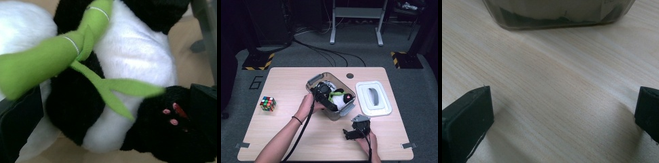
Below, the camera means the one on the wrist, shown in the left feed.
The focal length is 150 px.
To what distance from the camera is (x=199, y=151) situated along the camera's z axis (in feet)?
0.275

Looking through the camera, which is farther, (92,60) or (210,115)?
(92,60)

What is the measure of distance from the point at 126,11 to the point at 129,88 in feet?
0.218

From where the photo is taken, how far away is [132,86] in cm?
9.2

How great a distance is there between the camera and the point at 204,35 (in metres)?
0.117

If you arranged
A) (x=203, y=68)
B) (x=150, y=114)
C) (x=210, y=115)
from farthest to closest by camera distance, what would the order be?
(x=203, y=68) > (x=150, y=114) > (x=210, y=115)

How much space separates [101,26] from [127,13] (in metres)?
0.033

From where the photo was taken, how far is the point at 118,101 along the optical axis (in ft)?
0.297

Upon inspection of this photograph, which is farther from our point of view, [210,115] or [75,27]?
[75,27]

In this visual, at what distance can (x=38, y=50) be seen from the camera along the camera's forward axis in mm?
66

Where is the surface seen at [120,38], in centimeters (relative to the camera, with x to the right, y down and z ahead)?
(0.8, -2.9, 10.3)

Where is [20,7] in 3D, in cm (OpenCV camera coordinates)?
(-6.2, -5.3, 10.0)

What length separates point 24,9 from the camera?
10.1 centimetres

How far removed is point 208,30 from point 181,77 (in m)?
0.119

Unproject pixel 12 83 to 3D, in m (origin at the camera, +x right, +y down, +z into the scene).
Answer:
(-0.040, 0.001, 0.059)

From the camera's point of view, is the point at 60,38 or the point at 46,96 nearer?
the point at 60,38

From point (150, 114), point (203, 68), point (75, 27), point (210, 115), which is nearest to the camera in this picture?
point (210, 115)

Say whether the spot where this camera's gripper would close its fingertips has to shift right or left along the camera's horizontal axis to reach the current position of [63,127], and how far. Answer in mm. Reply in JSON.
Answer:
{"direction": "left", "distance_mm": 35}

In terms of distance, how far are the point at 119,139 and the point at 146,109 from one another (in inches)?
1.11

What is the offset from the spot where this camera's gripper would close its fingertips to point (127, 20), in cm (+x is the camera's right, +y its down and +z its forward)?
(1.2, -5.5, 0.2)

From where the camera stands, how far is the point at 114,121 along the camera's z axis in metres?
0.097

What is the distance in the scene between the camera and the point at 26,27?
3.54 inches

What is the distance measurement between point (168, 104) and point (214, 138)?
0.027 m

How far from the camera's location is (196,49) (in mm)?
234

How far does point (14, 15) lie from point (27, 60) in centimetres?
5.0

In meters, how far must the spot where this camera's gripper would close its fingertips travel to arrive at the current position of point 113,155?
0.116

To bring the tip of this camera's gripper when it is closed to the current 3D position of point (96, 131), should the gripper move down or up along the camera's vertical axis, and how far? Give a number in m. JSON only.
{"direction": "down", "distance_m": 0.026}
